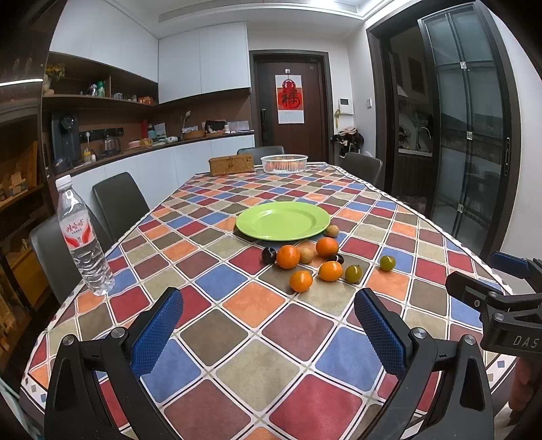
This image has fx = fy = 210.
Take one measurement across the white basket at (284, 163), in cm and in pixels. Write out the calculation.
Real size ≈ 24.0 cm
Edge pixels: (262, 165), (306, 163)
Size in pixels = √((306 - 262)² + (165 - 163)²) = 44 px
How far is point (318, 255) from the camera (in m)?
0.372
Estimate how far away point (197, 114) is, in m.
2.076
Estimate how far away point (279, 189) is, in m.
0.790
